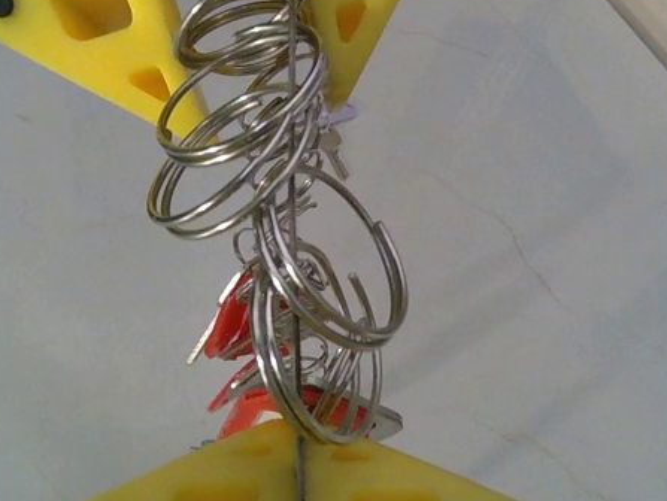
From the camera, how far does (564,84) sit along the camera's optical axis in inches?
21.79

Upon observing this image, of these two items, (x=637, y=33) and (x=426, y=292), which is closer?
(x=426, y=292)

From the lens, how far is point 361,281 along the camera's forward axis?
345 millimetres

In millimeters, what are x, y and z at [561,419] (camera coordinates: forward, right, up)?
(326, 123, -92)

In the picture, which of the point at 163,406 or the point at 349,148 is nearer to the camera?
the point at 163,406

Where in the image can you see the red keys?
(232,330)

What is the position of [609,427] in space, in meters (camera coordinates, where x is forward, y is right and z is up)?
(0.332, 0.151, -0.097)

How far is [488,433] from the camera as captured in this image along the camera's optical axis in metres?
0.309

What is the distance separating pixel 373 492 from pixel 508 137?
0.442 m

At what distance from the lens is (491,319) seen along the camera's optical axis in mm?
355

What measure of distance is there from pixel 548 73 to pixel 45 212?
458 mm

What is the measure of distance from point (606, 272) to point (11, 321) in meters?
0.367

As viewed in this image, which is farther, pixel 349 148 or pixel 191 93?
pixel 349 148

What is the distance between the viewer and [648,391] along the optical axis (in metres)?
0.355

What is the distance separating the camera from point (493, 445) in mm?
305

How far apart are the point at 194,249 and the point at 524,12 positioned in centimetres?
48.1

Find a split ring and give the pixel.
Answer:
(305,427)

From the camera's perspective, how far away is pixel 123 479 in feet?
0.804

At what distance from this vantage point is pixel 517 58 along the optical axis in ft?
1.836
